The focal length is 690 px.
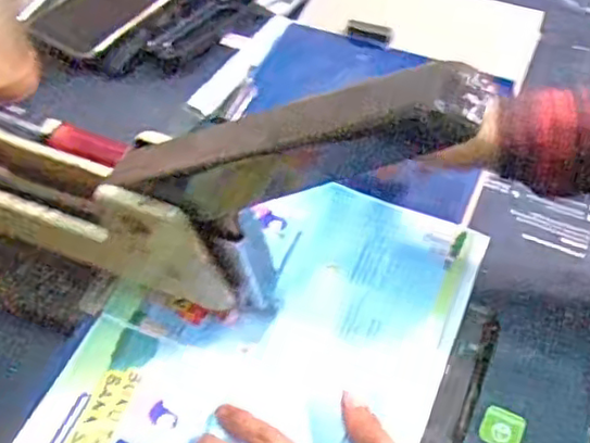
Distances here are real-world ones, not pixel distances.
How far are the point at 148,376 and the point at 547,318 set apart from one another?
0.880 ft

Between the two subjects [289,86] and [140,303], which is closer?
[140,303]

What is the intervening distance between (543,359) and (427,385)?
8.8 centimetres

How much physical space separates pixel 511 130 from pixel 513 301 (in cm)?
15.2

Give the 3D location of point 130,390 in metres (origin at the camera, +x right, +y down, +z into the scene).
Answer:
(-0.101, 0.105, 0.445)

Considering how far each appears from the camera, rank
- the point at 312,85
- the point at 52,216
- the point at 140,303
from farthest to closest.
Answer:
the point at 312,85 → the point at 140,303 → the point at 52,216

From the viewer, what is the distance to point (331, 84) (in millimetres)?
597

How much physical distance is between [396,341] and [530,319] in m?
0.10

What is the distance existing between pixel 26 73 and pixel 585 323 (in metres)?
0.50

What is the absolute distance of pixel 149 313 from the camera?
47.2cm

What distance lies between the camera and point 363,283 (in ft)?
1.55

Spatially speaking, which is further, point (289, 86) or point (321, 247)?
point (289, 86)

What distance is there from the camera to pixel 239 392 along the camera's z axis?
436 millimetres

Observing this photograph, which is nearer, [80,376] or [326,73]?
[80,376]

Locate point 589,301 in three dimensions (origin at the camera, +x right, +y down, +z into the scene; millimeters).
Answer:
(209, 57, 476)

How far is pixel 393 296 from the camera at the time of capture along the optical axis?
46.6 centimetres

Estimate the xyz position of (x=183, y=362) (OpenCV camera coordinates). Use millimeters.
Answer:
(-70, 89, 449)

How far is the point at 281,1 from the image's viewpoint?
66.4 cm

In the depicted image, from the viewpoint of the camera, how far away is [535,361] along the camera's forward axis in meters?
0.45

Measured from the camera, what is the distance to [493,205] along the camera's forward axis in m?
0.52

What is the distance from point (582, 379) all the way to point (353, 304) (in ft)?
0.53

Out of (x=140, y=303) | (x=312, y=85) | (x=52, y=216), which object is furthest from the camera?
(x=312, y=85)

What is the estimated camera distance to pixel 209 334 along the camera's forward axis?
0.46 meters
